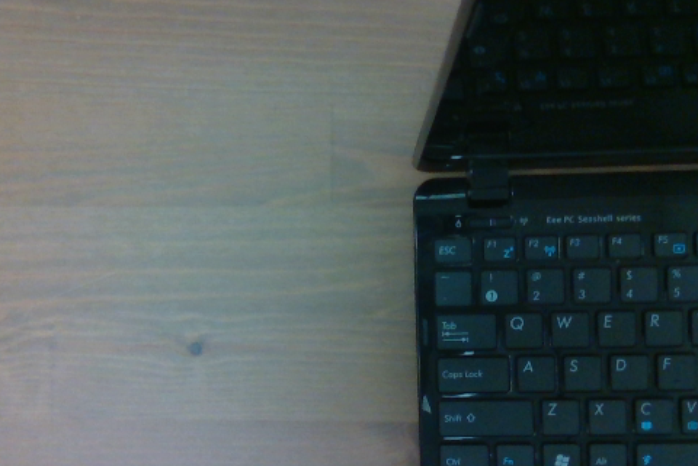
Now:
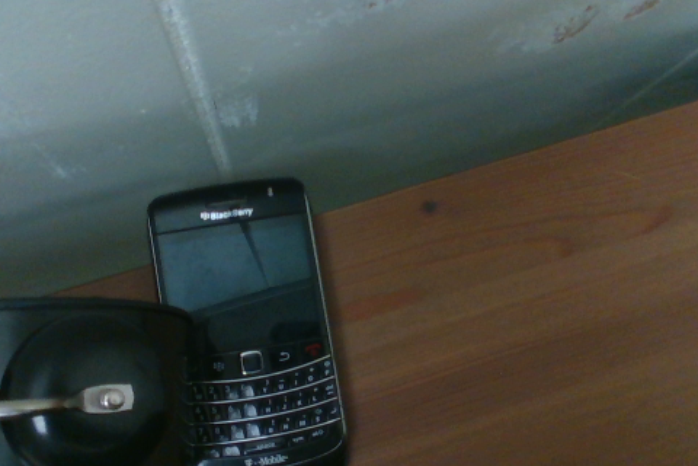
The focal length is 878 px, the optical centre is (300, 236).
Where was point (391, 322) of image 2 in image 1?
out of view
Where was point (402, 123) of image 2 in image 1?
out of view
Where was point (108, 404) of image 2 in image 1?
out of view
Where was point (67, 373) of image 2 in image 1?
out of view
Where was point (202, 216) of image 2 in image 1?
out of view
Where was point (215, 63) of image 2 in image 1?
out of view
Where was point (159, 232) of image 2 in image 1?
out of view
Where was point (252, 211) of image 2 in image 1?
out of view
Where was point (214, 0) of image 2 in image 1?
out of view
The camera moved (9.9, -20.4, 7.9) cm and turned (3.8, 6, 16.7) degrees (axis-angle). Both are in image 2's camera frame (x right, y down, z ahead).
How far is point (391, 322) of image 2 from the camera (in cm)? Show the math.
Same point in image 1: out of view, so can't triangulate
Depth by eye ≈ 33.1 cm
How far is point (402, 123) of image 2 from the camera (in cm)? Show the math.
Same point in image 1: out of view, so can't triangulate
Depth by eye ≈ 36.4 cm
